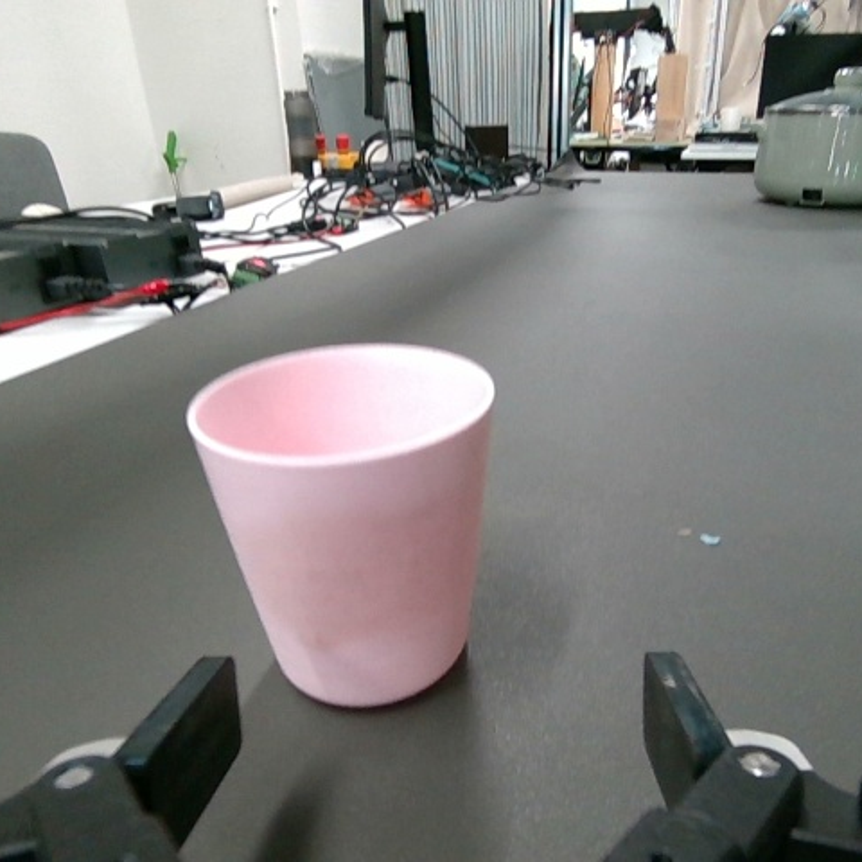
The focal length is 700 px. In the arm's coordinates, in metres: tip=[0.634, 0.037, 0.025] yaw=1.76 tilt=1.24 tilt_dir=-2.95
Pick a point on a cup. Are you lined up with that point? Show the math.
Cup: pixel (345, 518)
Spot straight below the gripper: (451, 764)
Error right in the picture ~ -0.019 m
Error up in the picture ~ 0.007 m
Picture right, in the arm's axes = (cos(yaw), sin(yaw)) = (cos(1.76), sin(1.76)) = (-0.188, 0.982)
Picture up, in the arm's axes = (-sin(yaw), cos(yaw)) = (-0.982, -0.188)
Move = error right * picture right + error up * picture up = -0.019 * (-0.188, 0.982) + 0.007 * (-0.982, -0.188) = (-0.003, -0.020) m
New position = tip + move = (0.634, 0.037) + (-0.003, -0.020) = (0.631, 0.017) m
Length of the move = sqrt((-0.003)**2 + (-0.020)**2) = 0.02022 m
Lined up (within 0.02 m)? 0.02022 >= 0.02, so no
